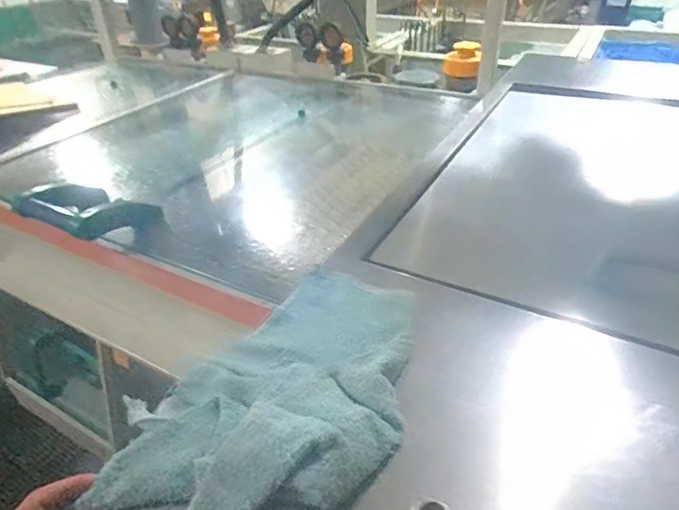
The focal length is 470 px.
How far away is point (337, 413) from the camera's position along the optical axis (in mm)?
386

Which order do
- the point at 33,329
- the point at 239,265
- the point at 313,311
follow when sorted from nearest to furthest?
the point at 313,311, the point at 239,265, the point at 33,329

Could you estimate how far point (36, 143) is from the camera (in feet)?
3.94

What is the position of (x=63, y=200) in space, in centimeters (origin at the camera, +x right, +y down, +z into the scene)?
(-48.1, -9.5, 82.3)

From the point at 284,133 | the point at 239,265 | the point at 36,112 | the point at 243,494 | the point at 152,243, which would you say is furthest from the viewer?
the point at 36,112

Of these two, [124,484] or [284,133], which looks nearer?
[124,484]

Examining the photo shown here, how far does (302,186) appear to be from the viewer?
1254 mm

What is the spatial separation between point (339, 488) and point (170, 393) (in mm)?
191

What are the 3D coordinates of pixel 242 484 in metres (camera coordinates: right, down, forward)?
(-0.071, 0.169, 0.348)

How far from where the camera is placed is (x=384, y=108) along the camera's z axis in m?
1.37

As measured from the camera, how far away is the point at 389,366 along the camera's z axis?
42.4cm

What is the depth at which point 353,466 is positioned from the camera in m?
0.35

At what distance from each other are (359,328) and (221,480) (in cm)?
20.1

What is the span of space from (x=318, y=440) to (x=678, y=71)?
7.404 ft

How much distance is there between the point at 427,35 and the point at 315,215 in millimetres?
1934

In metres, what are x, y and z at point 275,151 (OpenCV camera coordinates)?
(-0.159, -0.257, 1.168)

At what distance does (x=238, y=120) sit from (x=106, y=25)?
0.87 metres

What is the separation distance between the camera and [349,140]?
1.37 metres

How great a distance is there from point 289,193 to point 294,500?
3.123ft

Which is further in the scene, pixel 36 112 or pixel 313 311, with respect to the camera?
pixel 36 112

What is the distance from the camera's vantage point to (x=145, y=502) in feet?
1.18

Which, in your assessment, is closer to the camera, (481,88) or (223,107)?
(481,88)

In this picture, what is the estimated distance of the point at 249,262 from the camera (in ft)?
2.36
